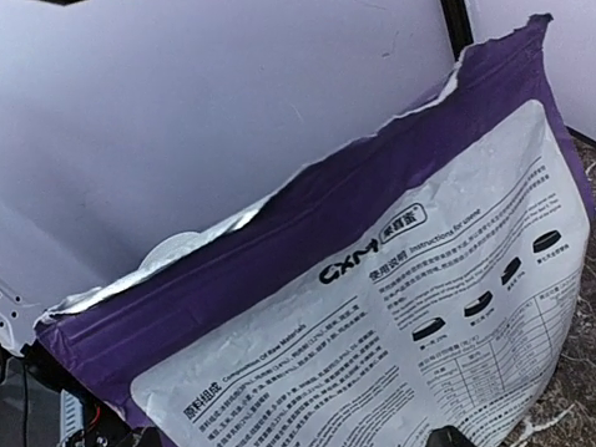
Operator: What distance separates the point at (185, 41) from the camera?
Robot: 20.8 in
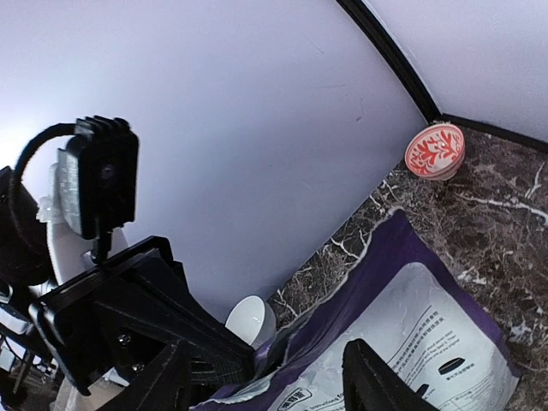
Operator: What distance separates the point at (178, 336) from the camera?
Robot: 4.5 in
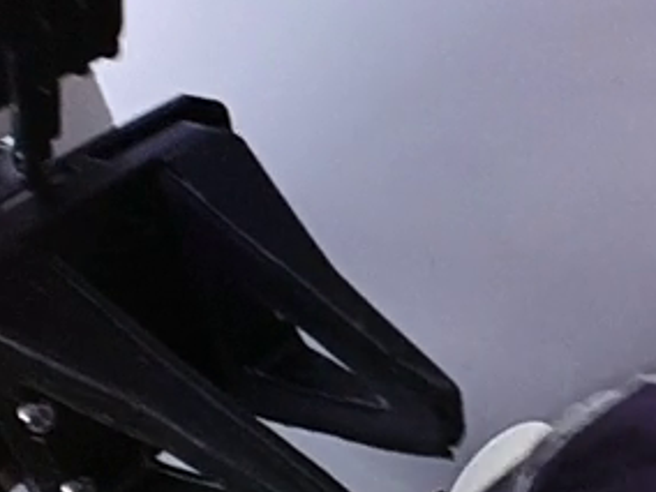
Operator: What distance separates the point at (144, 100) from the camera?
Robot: 23.3 in
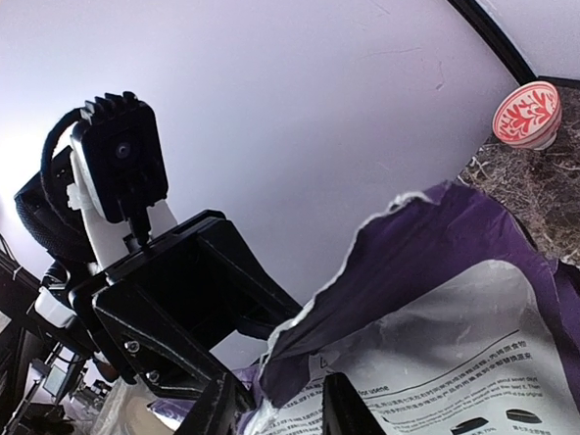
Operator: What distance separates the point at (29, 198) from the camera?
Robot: 6.7 in
